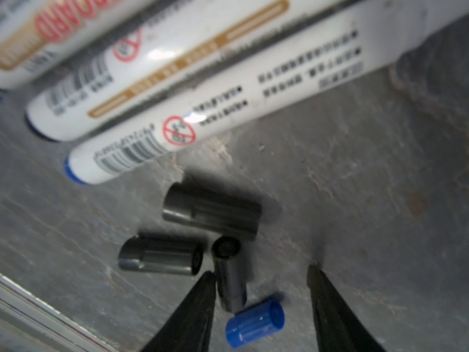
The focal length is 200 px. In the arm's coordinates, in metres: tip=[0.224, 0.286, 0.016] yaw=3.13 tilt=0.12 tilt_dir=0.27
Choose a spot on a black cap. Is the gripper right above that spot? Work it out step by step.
Black cap: at (229, 274)
Where the gripper would land: (261, 272)
Error right in the image ≈ -0.013 m
Error up in the image ≈ 0.010 m
Image right, in the arm's axes = (cos(yaw), sin(yaw)) = (cos(3.13), sin(3.13)) = (-1.000, 0.012)
Image up, in the arm's axes = (-sin(yaw), cos(yaw)) = (-0.012, -1.000)
Move = error right * image right + error up * image up = -0.013 * (-1.000, 0.012) + 0.010 * (-0.012, -1.000) = (0.013, -0.010) m
Target = tip + move = (0.224, 0.286) + (0.013, -0.010) = (0.237, 0.276) m
Length of the move = sqrt(0.013^2 + (-0.010)^2) = 0.016 m
Lined up (within 0.02 m)? 0.016 < 0.02, so yes
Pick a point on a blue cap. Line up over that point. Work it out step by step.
Blue cap: at (255, 323)
Where the gripper would land: (261, 272)
Error right in the image ≈ -0.003 m
Error up in the image ≈ -0.023 m
Image right, in the arm's axes = (cos(yaw), sin(yaw)) = (cos(3.13), sin(3.13)) = (-1.000, 0.012)
Image up, in the arm's axes = (-sin(yaw), cos(yaw)) = (-0.012, -1.000)
Move = error right * image right + error up * image up = -0.003 * (-1.000, 0.012) + (-0.023) * (-0.012, -1.000) = (0.003, 0.023) m
Target = tip + move = (0.224, 0.286) + (0.003, 0.023) = (0.227, 0.309) m
Length of the move = sqrt(0.003^2 + 0.023^2) = 0.023 m
Lined up to begin with (within 0.02 m)? 0.023 >= 0.02, so no
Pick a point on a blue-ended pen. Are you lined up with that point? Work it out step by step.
Blue-ended pen: at (221, 100)
Where the gripper would land: (261, 272)
Error right in the image ≈ -0.009 m
Error up in the image ≈ 0.080 m
Image right, in the arm's axes = (cos(yaw), sin(yaw)) = (cos(3.13), sin(3.13)) = (-1.000, 0.012)
Image up, in the arm's axes = (-sin(yaw), cos(yaw)) = (-0.012, -1.000)
Move = error right * image right + error up * image up = -0.009 * (-1.000, 0.012) + 0.080 * (-0.012, -1.000) = (0.008, -0.080) m
Target = tip + move = (0.224, 0.286) + (0.008, -0.080) = (0.232, 0.206) m
Length of the move = sqrt(0.008^2 + (-0.080)^2) = 0.080 m
Lined up (within 0.02 m)? 0.080 >= 0.02, so no
